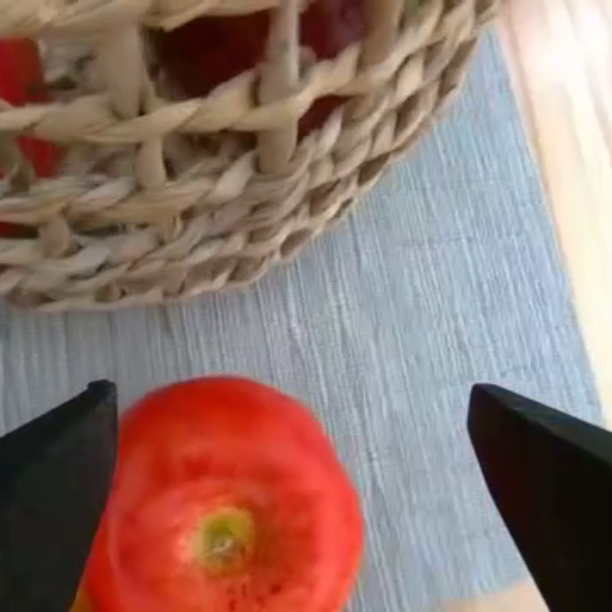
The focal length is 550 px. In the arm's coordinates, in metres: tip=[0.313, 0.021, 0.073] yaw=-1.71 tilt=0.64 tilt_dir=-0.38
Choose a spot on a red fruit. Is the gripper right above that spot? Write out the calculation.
Red fruit: pixel (220, 509)
Where the gripper would land: (277, 409)
Error right in the picture ≈ -0.014 m
Error up in the picture ≈ -0.022 m
Picture right, in the arm's axes = (cos(yaw), sin(yaw)) = (cos(-1.71), sin(-1.71)) = (-0.139, -0.990)
Picture up, in the arm's axes = (-sin(yaw), cos(yaw)) = (0.990, -0.139)
Move = error right × picture right + error up × picture up = -0.014 × (-0.139, -0.990) + (-0.022) × (0.990, -0.139) = (-0.020, 0.017) m
Target = tip + move = (0.313, 0.021) + (-0.020, 0.017) = (0.293, 0.038) m
Length of the move = √((-0.020)² + 0.017²) = 0.026 m
Lined up (within 0.02 m)? 0.026 ≥ 0.02, so no
